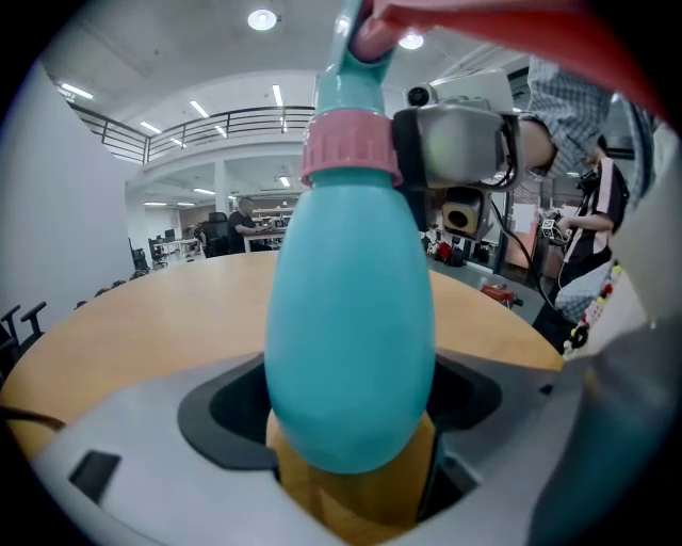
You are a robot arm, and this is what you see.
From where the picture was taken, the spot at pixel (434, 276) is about 38.4 cm away.
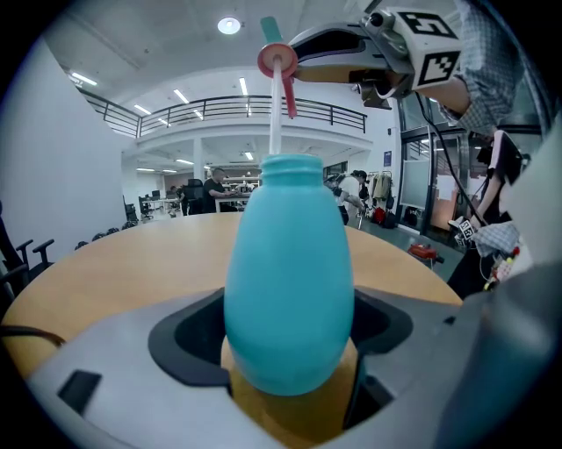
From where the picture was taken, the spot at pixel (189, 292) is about 14.8 cm away.
